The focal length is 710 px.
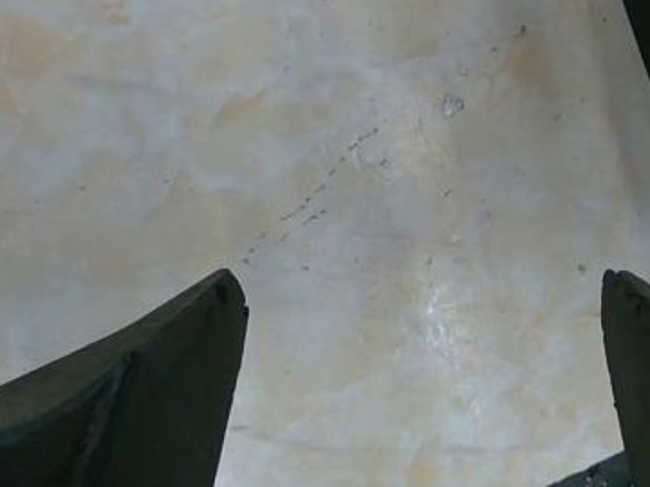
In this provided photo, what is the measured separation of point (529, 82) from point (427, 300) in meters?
0.097

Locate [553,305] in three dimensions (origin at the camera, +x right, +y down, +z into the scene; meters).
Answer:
(0.095, 0.026, 0.287)

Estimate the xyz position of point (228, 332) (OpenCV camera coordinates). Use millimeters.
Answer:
(-18, 17, 141)

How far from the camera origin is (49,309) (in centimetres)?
23.9

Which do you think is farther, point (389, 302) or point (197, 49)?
point (389, 302)

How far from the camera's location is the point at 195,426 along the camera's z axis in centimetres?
12.4

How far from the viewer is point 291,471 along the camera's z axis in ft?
0.867

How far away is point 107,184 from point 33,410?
0.538ft

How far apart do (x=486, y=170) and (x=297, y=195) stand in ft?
0.251

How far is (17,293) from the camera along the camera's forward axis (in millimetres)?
236

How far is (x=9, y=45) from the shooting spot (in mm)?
228

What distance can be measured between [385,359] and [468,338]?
3.5 cm

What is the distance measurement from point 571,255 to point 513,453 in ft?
0.280

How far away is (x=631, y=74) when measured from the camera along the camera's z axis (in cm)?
28.7

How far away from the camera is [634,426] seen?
4.77 inches

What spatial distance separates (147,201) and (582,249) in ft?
0.569

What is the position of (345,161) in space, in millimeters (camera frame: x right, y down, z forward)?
(8, -30, 259)

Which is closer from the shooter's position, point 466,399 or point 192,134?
point 192,134

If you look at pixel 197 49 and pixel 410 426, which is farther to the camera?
pixel 410 426

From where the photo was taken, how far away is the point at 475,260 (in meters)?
0.275

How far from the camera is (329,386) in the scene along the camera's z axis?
26.5 centimetres
